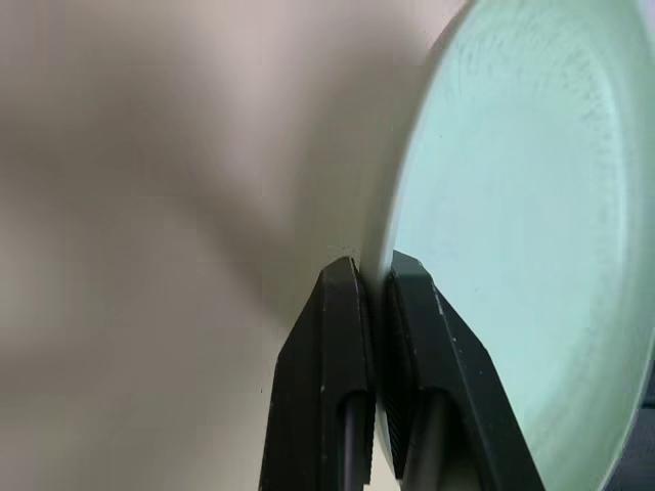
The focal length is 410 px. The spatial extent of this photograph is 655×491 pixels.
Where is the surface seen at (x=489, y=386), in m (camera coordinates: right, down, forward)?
(0.026, 0.022, 0.063)

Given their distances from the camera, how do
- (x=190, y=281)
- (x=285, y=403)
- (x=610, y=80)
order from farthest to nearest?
1. (x=610, y=80)
2. (x=190, y=281)
3. (x=285, y=403)

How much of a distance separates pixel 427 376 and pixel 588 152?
6.20 inches

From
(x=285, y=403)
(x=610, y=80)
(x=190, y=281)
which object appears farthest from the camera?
(x=610, y=80)

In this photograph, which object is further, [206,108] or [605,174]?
[605,174]

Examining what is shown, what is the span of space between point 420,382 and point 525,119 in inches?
4.74

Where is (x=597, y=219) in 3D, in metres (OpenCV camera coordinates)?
(0.125, -0.011, 0.181)

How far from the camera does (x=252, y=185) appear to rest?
0.439 feet

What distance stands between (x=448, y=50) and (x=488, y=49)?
0.050 metres

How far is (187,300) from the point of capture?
4.51 inches

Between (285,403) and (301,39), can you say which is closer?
(285,403)

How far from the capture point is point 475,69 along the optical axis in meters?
0.120

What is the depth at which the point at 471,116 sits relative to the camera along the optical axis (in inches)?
4.92

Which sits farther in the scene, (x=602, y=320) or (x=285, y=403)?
(x=602, y=320)

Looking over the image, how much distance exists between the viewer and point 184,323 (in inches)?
4.42

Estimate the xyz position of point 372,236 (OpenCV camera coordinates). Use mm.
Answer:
(9, -1, 76)

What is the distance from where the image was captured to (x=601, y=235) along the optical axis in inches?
7.30

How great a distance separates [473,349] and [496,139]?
9.2 centimetres

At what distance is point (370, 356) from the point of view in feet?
0.212

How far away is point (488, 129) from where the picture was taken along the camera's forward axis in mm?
131

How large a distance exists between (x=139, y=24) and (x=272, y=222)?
0.227 ft

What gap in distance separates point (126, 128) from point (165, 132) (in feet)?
0.035

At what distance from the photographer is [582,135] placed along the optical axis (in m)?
0.166
